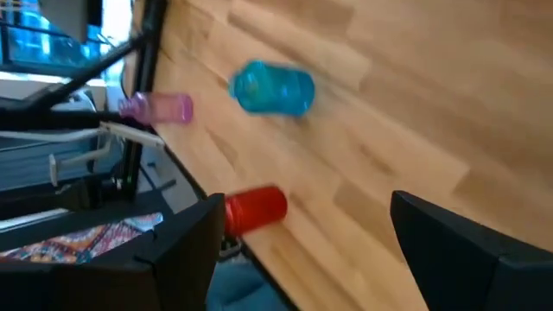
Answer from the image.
Q1. Measure the gap from the fingertips to the red vase. (Unit: cm) Just the number.
A1. 28.8

Q2. The turquoise bottle: nearer than 12 cm to the end effector's fingertips?
A2. No

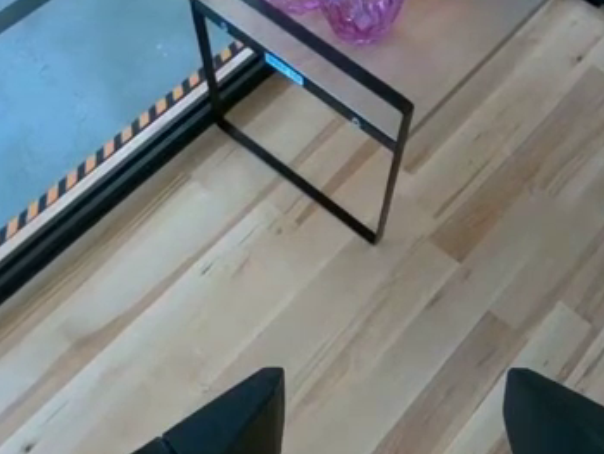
Q3. Measure the gap from the fingertips to the pink vase near <358, 25>. (Unit: cm) Just the number.
A3. 34.7

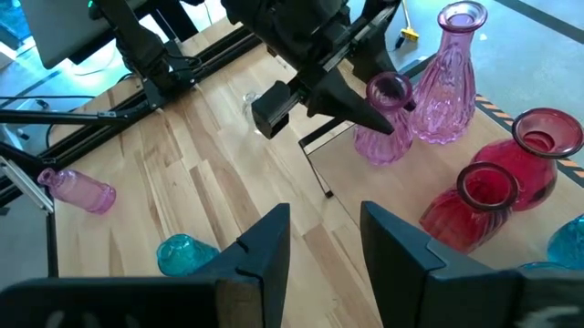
Q4. Measure the gap from the fingertips to the red vase near <548, 136>. (Unit: cm) Just the number.
A4. 21.2

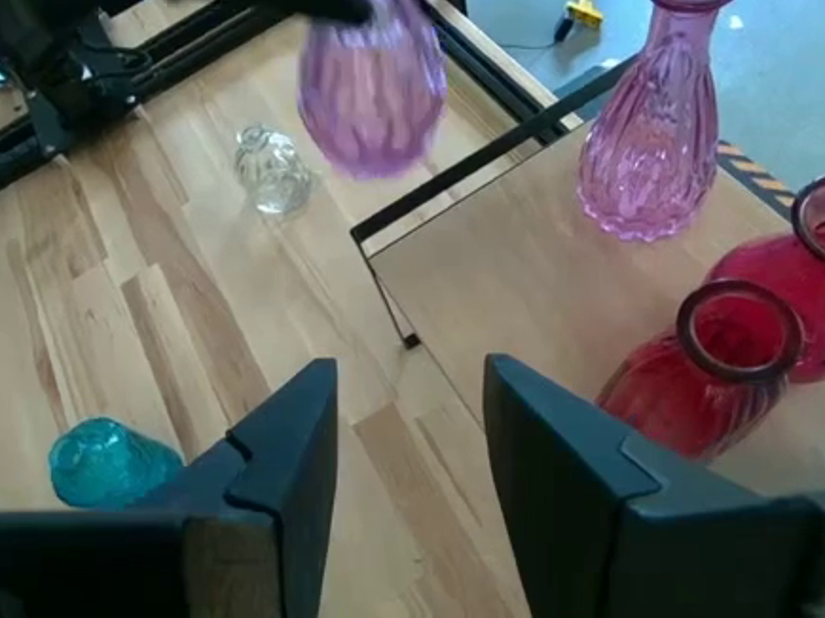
Q5. Measure the gap from the fingertips to the round ribbed pink vase near <372, 69>. (Unit: cm) Just the number.
A5. 14.6

